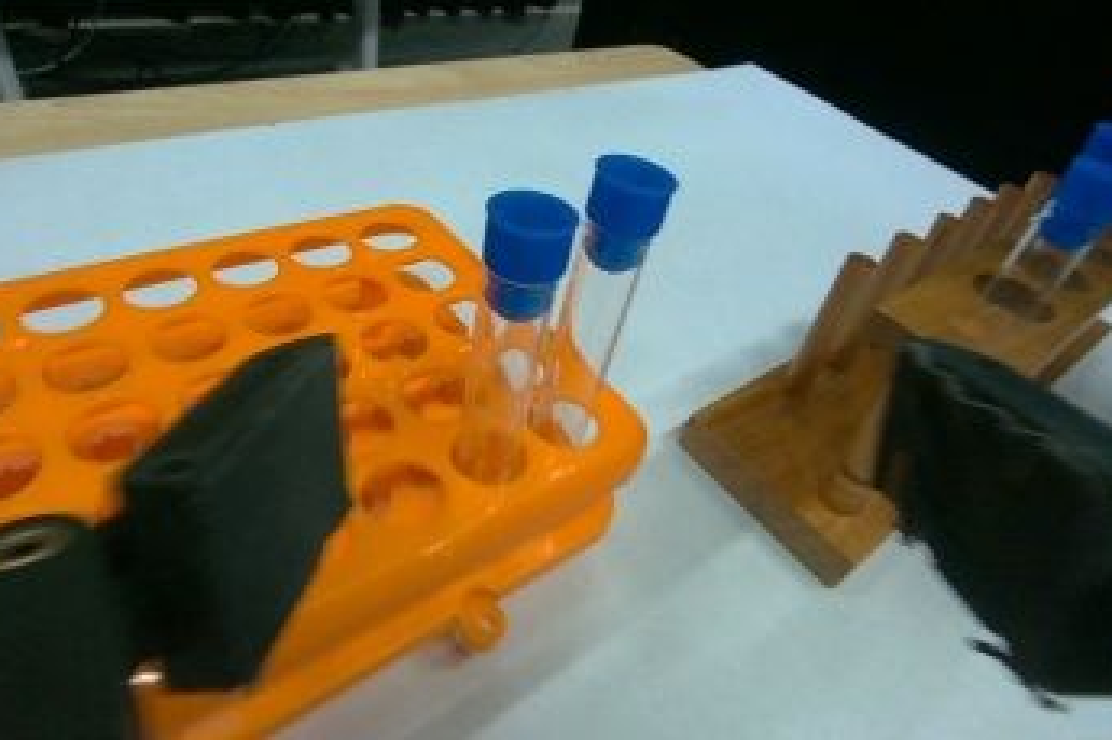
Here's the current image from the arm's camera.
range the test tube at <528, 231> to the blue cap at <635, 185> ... 1 inch
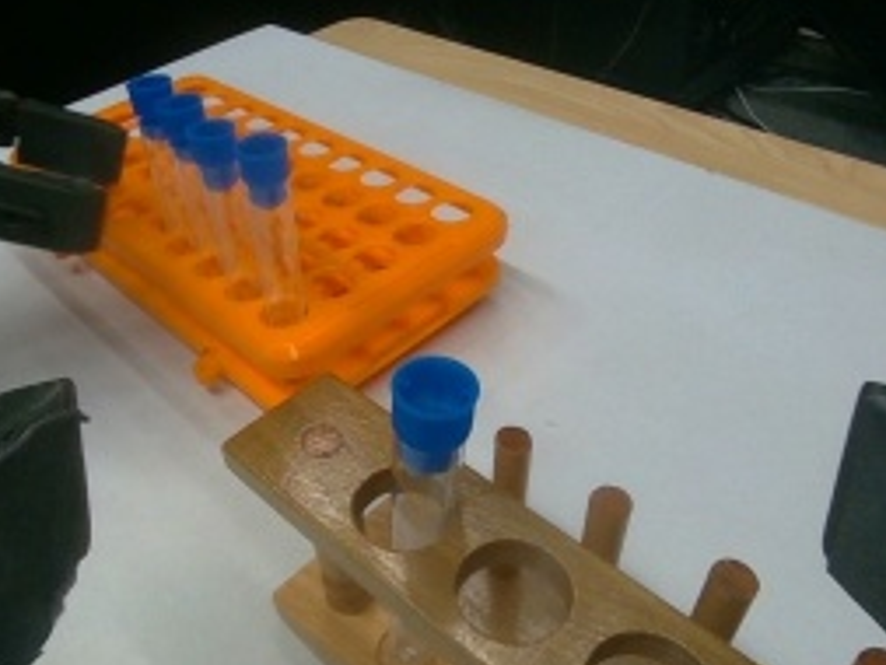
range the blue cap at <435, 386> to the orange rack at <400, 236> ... 7 inches
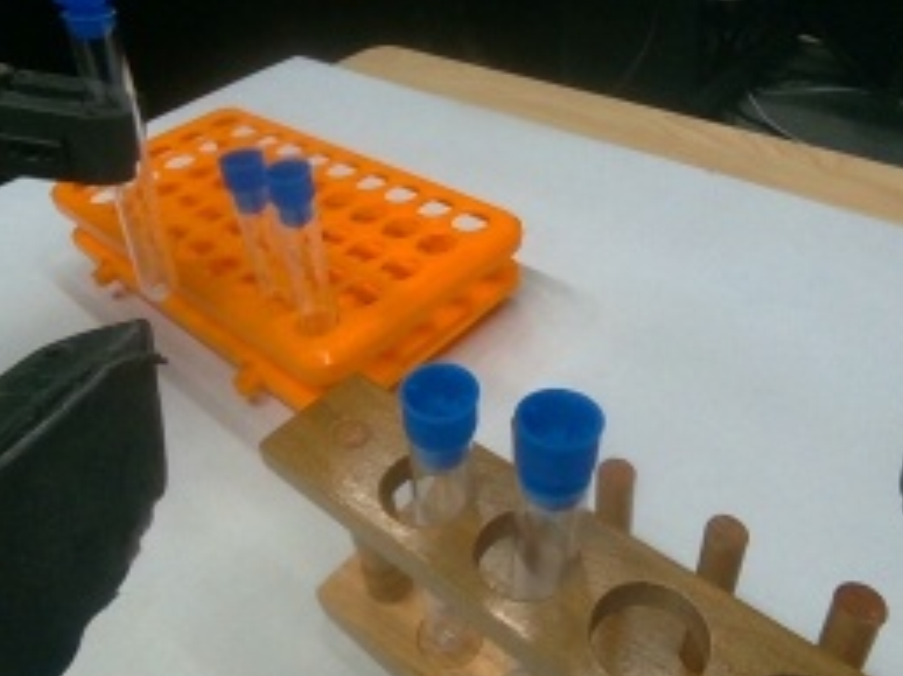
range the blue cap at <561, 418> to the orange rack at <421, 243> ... 8 inches
